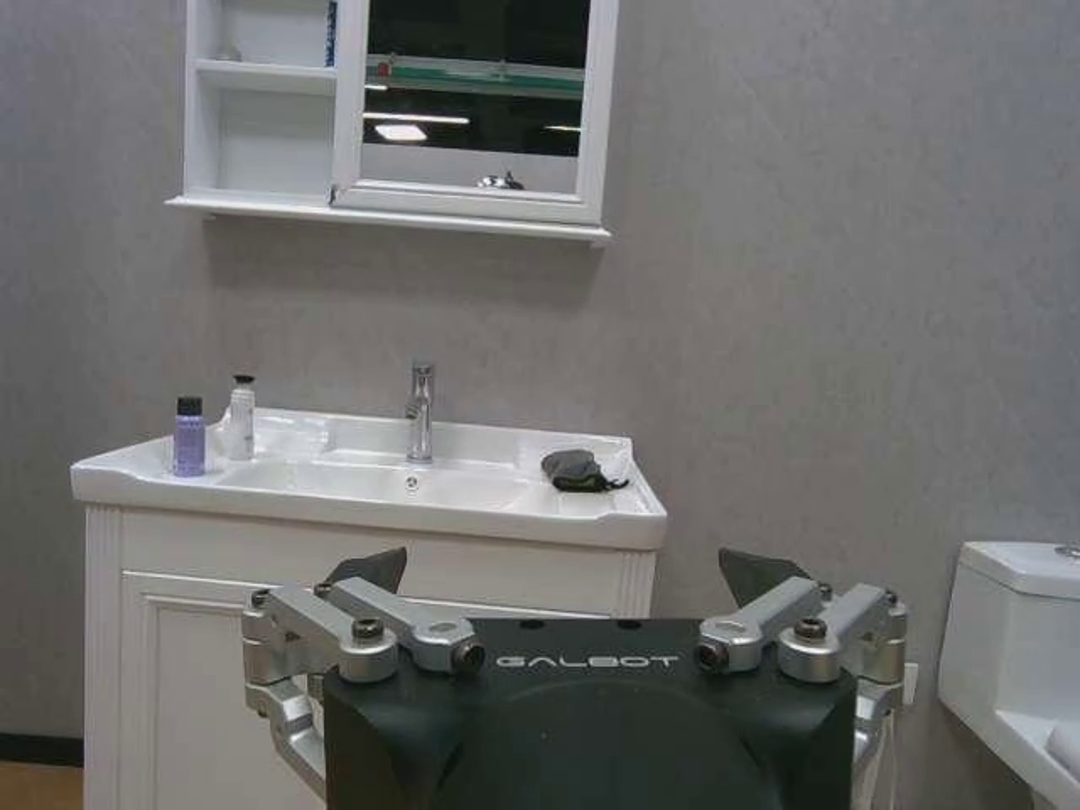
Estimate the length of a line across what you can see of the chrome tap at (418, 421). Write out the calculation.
Physical size ~ 19.0 cm
Endpoints: (417, 463), (421, 362)
Size in the image = sqrt((421 - 417)**2 + (463 - 362)**2) = 101 px
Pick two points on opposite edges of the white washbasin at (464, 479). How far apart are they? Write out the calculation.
Physical size ~ 82.6 cm
Endpoints: (120, 449), (655, 496)
Size in the image = sqrt((655 - 120)**2 + (496 - 449)**2) = 537 px
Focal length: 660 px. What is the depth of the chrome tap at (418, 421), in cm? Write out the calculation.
Depth = focal length * physical size / size in the image = 660 * 19.0 / 101 = 124.2 cm
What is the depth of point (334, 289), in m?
1.26
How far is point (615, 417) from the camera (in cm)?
126.0
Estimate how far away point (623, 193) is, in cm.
120.0
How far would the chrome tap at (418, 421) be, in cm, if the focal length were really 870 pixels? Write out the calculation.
Depth = focal length * physical size / size in the image = 870 * 19.0 / 101 = 163.7 cm
